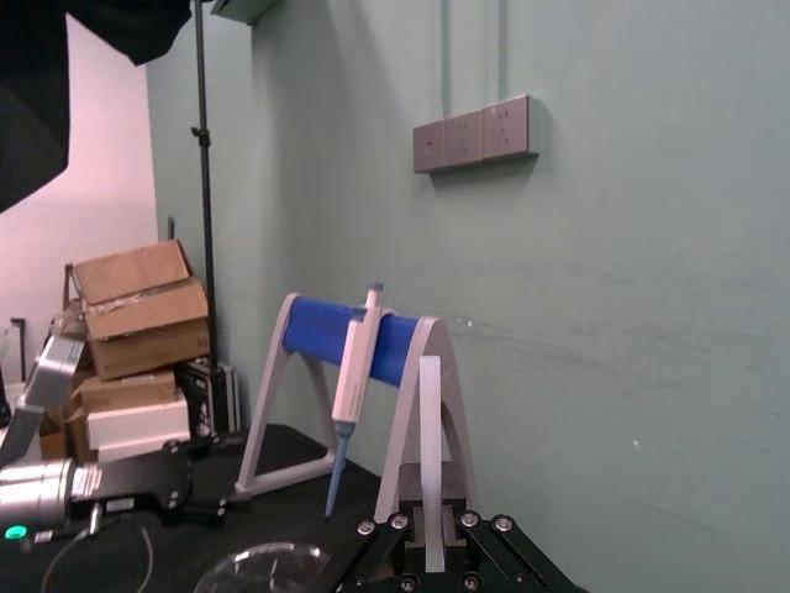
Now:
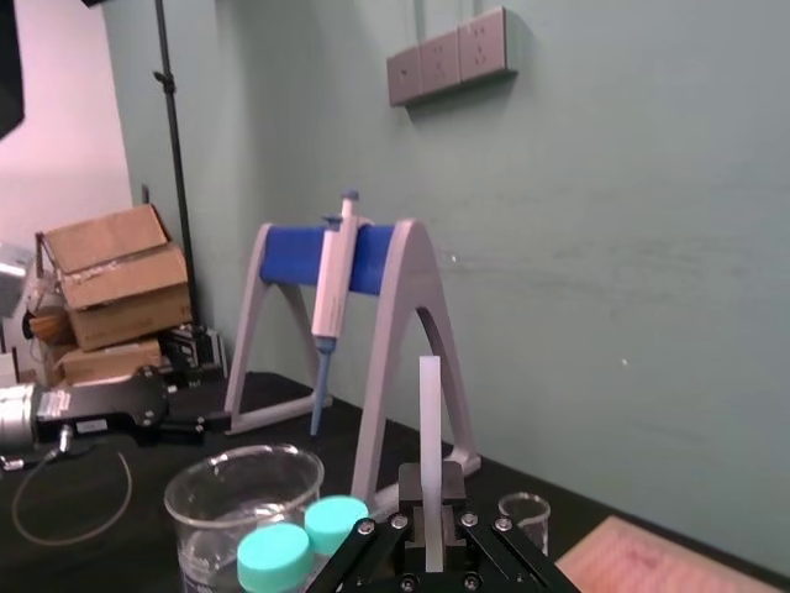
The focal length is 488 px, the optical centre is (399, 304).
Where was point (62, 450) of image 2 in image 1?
[92, 531]
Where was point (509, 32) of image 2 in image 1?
[531, 118]
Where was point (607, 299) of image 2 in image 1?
[620, 380]
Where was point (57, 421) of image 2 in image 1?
[89, 501]
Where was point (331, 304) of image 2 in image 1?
[352, 391]
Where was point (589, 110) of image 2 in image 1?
[607, 197]
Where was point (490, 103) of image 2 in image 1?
[511, 179]
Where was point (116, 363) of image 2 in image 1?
[132, 395]
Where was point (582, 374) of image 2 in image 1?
[592, 451]
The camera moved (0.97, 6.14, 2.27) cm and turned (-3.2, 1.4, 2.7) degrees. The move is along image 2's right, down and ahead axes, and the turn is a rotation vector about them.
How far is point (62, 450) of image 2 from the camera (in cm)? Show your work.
Match in image 1: (92, 531)
Lens distortion: small
With the camera's turn undone = (92, 531) rotated by (3.2, -1.4, -2.7) degrees = (93, 516)
Disparity in y = 516 − 450 = 66 px
Pixels from centre = 516 − 304 = 212 px
Depth = (focal length × move down − pixels from centre × move ahead) ÷ disparity = (488 × 6.14 − 212 × 2.27) ÷ 66 = (2996.32 − 481.24) ÷ 66 = 2515.08 ÷ 66 = 38.1 cm
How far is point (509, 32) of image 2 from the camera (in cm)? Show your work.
Match in image 1: (531, 118)
Lens distortion: small
With the camera's turn undone = (531, 118) rotated by (3.2, -1.4, -2.7) degrees = (512, 81)
Disparity in y = 81 − 32 = 49 px
Pixels from centre = 81 − 304 = -223 px
Depth = (focal length × move down − pixels from centre × move ahead) ÷ disparity = (488 × 6.14 − (-223) × 2.27) ÷ 49 = (2996.32 − (-506.21)) ÷ 49 = 3502.53 ÷ 49 = 71.5 cm
